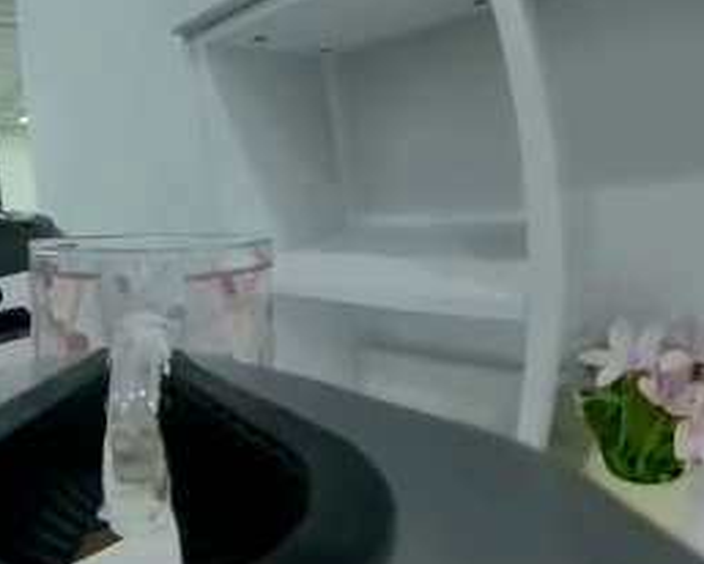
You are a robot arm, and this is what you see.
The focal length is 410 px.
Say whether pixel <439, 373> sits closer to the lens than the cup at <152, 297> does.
No

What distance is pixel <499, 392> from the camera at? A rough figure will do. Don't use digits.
Fifty-six centimetres

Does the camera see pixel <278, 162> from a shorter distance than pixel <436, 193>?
Yes

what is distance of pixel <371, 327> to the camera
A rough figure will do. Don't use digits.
Sixty-four centimetres

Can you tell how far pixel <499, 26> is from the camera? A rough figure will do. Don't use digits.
Twenty-four centimetres

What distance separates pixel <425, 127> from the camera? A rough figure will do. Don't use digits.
Fifty-one centimetres

